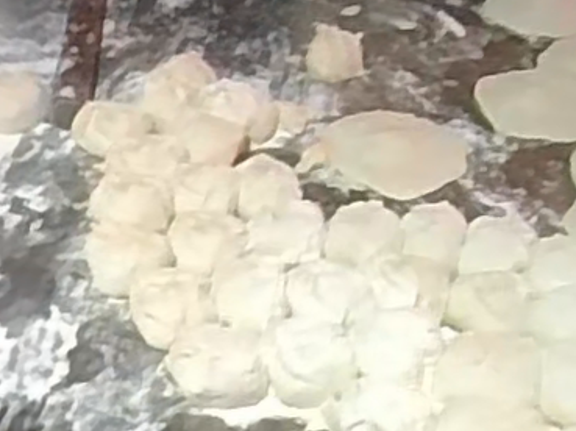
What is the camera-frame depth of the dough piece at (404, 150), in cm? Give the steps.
Edges: (323, 133), (463, 175)
True span across the view ≈ 10.8 cm
Span in the image = sqrt((463 - 323)^2 + (175 - 133)^2) = 146 px
Focal length ≈ 980 px
Depth = focal length * true span / span in the image = 980 * 10.8 / 146 = 72.5 cm
